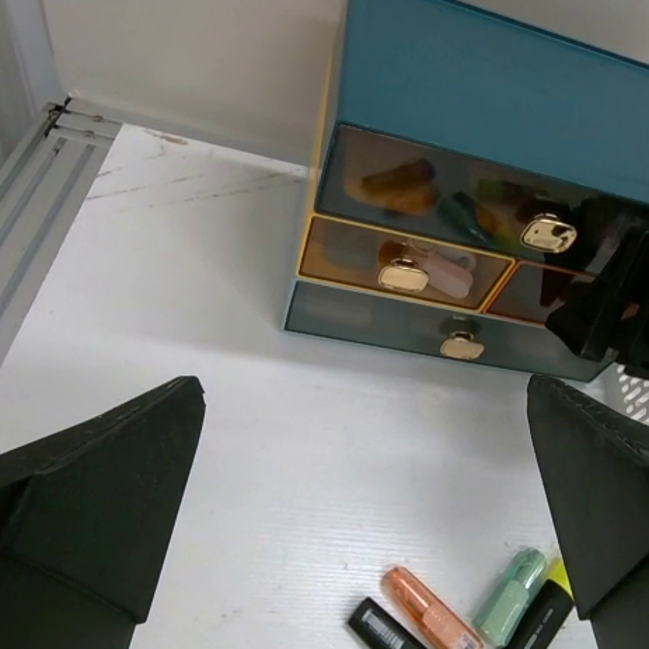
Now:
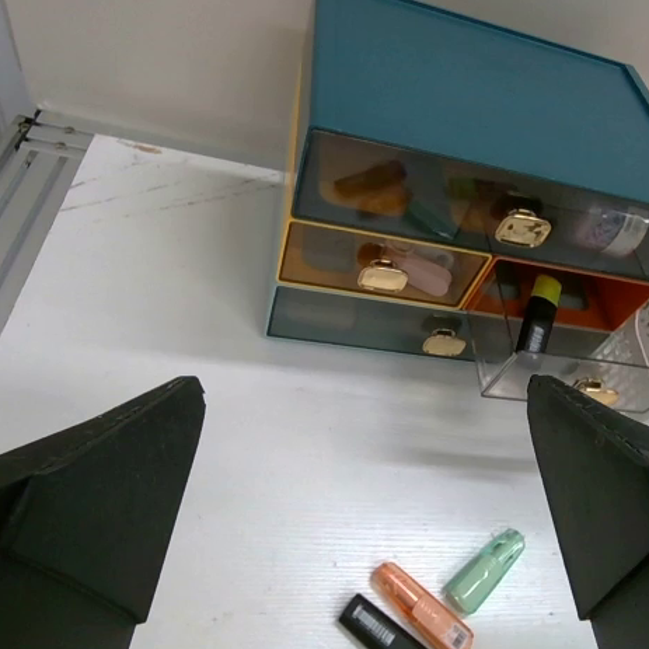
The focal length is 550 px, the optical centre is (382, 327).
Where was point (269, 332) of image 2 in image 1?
[287, 327]
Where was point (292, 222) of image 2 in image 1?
[314, 217]
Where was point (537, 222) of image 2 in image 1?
[563, 227]
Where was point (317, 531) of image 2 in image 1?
[328, 532]
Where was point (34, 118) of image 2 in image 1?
[64, 106]
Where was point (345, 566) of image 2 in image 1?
[356, 569]
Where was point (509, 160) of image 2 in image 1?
[540, 164]
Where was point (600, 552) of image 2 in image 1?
on the gripper
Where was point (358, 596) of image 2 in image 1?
[368, 600]
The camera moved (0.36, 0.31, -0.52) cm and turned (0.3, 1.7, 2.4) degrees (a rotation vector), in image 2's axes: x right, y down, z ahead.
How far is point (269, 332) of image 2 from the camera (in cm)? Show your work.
Match in image 1: (287, 327)
Lens distortion: small
Without the rotation = (287, 327) rotated by (-0.3, -1.7, -2.4) degrees = (270, 334)
Shift in y = 334 - 332 = 2 px, too small to triangulate
Depth by eye ≈ 50.5 cm
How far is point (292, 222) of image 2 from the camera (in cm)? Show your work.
Match in image 1: (314, 217)
Lens distortion: small
Without the rotation = (314, 217) rotated by (-0.3, -1.7, -2.4) degrees = (293, 223)
Shift in x = 293 - 292 = 1 px, too small to triangulate
Depth by eye ≈ 39.4 cm
